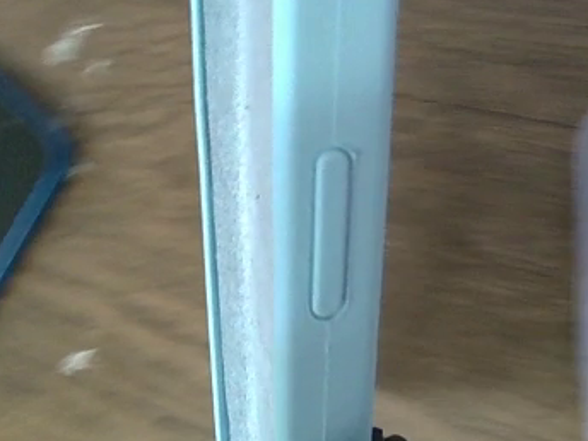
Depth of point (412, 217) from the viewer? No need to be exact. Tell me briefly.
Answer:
Maybe 0.19 m.
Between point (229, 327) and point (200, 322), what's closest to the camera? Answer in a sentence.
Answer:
That would be point (229, 327).
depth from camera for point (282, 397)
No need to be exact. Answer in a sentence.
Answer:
The camera is 0.07 m from point (282, 397).
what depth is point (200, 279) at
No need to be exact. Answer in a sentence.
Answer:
Point (200, 279) sits about 0.21 m away.
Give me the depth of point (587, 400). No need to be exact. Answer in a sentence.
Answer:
I'd say 0.16 m.
